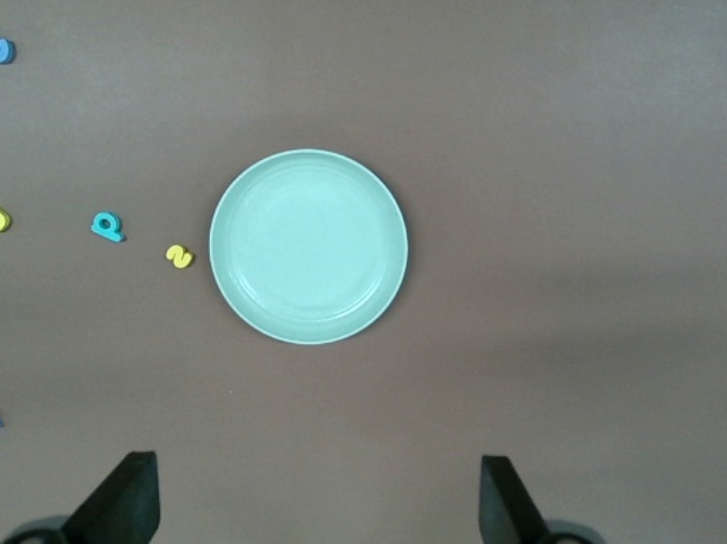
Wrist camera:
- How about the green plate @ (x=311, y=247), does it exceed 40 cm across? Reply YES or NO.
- NO
